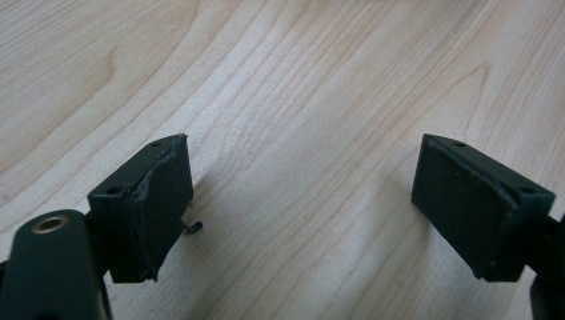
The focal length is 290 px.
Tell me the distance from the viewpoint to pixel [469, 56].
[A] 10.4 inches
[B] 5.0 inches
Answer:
B
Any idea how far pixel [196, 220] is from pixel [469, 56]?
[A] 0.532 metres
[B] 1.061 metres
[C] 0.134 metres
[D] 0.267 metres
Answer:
C
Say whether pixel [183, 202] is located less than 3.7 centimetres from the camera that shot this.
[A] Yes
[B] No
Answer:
B
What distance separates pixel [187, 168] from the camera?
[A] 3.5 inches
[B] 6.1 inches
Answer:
A
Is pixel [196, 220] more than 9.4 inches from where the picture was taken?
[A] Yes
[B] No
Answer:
B
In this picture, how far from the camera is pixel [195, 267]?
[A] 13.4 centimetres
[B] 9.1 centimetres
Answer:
B
